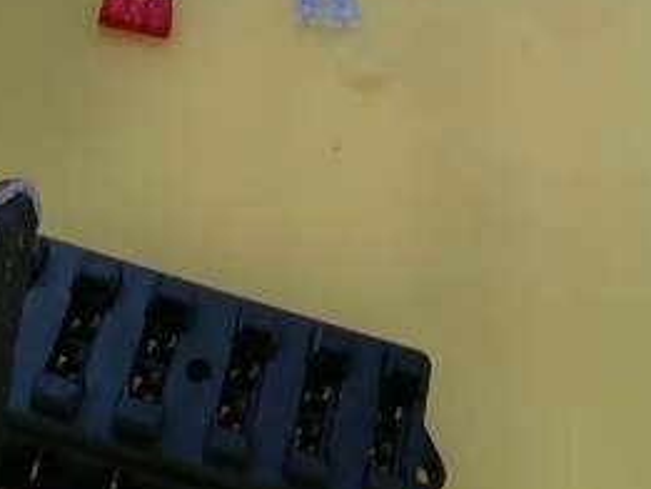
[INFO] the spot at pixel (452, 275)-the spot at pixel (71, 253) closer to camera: the spot at pixel (71, 253)
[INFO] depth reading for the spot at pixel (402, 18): 26 cm
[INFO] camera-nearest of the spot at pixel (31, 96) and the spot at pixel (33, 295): the spot at pixel (33, 295)
